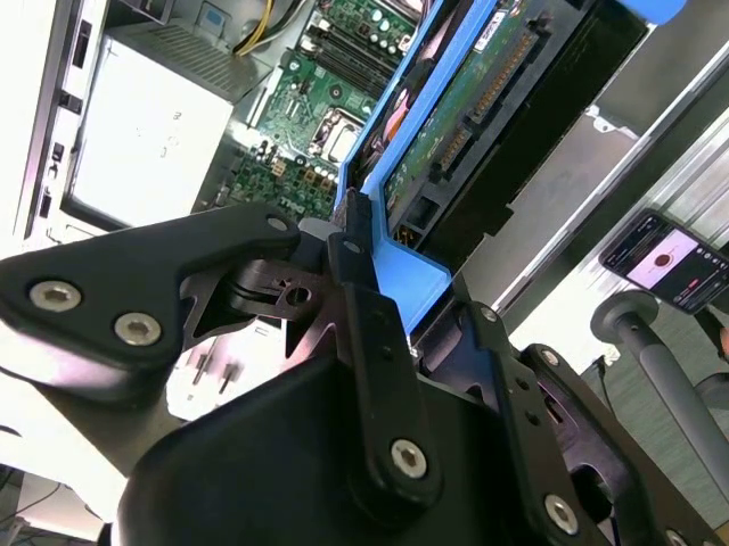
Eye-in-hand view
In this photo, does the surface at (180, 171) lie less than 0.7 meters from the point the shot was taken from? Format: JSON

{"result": true}

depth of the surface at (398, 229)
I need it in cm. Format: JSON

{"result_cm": 13.3}

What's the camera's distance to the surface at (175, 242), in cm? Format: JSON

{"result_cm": 8.6}

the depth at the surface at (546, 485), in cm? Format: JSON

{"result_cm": 7.3}

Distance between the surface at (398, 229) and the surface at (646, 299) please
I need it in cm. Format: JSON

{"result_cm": 52.9}

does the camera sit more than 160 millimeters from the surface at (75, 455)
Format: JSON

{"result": false}

